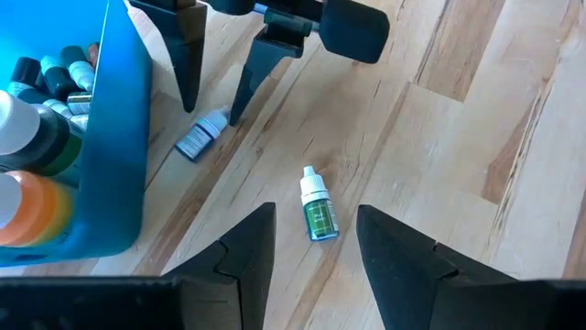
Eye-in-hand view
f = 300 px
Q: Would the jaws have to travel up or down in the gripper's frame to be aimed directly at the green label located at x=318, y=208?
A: down
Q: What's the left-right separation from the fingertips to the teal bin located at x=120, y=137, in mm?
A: left 119
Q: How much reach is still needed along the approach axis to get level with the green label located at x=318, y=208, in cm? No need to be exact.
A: 7
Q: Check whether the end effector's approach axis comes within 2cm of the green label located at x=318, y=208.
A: no
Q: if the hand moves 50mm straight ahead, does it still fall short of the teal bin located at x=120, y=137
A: yes
